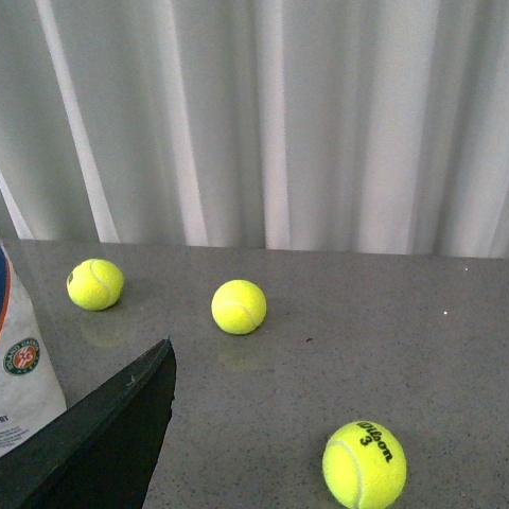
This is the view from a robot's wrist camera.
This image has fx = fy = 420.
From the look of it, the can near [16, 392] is 31.4 cm from the camera.
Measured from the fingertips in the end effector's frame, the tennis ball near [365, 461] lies 3.3 cm right, 21.8 cm down and 12.0 cm forward.
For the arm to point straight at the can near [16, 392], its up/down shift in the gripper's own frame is 17.4 cm down.
